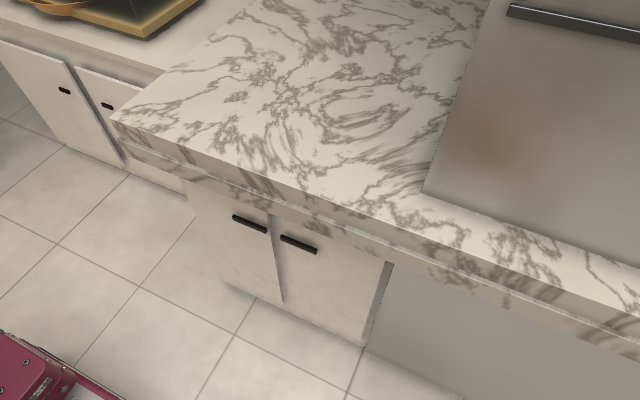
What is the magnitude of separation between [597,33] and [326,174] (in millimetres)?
400

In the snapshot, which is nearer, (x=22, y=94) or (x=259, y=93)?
(x=259, y=93)

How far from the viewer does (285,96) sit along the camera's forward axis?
0.769 meters

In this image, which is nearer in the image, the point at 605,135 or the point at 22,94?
the point at 605,135

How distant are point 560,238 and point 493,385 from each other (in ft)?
2.339

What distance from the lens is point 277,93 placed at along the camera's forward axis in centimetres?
77.5

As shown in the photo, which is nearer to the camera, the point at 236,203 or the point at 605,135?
the point at 605,135

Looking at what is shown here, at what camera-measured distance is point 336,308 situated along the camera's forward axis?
1.151 meters

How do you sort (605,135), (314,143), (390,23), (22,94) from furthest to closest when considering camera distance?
(22,94)
(390,23)
(314,143)
(605,135)

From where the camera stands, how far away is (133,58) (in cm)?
114.4

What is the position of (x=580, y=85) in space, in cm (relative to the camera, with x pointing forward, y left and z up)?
(39.3, -27.5, 12.1)

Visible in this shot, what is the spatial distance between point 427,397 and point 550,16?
124.5 cm

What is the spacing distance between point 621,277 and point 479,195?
0.730 feet

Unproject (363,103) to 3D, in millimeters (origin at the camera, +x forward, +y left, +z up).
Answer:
(758, -88, 196)

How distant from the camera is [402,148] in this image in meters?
0.681

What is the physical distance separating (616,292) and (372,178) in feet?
1.246

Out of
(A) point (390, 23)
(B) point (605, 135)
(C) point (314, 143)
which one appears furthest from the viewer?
(A) point (390, 23)

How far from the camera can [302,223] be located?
684mm

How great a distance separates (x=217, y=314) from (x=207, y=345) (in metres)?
0.116

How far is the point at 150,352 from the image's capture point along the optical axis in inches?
52.73

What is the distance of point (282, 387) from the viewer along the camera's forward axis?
1275mm

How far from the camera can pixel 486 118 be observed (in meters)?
0.468

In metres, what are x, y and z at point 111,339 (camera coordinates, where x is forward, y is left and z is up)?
(1.365, 0.763, -0.511)
